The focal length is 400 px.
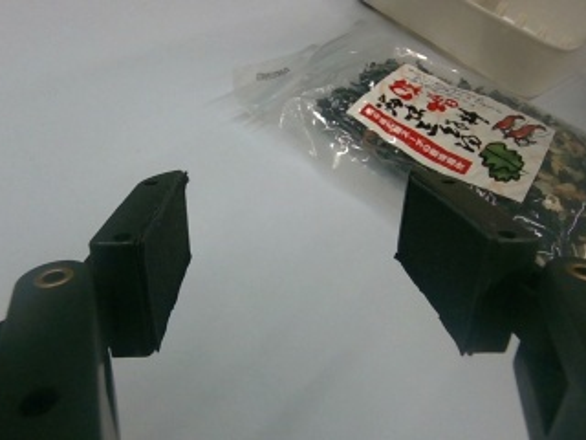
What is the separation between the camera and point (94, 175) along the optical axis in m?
0.22

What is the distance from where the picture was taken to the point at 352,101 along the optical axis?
0.28 meters

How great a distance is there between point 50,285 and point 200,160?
18.3 cm

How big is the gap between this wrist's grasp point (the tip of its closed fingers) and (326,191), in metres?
0.14

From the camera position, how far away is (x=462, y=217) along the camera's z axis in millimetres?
87

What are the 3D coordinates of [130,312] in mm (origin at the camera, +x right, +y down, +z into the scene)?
(-32, 18, 77)

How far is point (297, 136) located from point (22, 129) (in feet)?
0.56

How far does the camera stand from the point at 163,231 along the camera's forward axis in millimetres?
87

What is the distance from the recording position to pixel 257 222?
224mm

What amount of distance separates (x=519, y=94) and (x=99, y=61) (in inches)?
13.48

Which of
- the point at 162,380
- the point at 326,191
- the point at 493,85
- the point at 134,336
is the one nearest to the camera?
the point at 134,336

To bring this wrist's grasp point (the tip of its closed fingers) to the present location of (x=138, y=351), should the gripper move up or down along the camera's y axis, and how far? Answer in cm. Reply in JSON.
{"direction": "down", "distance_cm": 3.2}

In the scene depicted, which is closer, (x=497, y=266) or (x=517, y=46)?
(x=497, y=266)

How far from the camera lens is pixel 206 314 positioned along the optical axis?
18.5 cm

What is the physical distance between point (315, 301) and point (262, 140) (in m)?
0.12

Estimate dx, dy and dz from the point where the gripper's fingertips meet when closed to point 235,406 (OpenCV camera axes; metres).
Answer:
(-0.023, 0.082, 0.056)

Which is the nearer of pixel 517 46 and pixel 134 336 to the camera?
pixel 134 336

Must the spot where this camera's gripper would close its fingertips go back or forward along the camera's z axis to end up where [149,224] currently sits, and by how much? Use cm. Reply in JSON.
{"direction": "back", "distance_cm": 2.8}

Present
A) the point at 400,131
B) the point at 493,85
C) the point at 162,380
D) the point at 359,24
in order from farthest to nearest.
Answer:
the point at 359,24, the point at 493,85, the point at 400,131, the point at 162,380

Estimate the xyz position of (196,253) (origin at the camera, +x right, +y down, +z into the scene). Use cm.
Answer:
(-5.0, 1.8, 20.4)

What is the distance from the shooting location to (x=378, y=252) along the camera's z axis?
22.7 cm

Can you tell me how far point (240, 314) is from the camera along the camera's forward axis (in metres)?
0.19

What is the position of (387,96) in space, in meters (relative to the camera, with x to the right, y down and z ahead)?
(0.067, -0.088, 0.288)

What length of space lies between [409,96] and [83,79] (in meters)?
0.23

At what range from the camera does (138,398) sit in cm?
15.8

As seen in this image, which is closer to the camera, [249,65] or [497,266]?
[497,266]
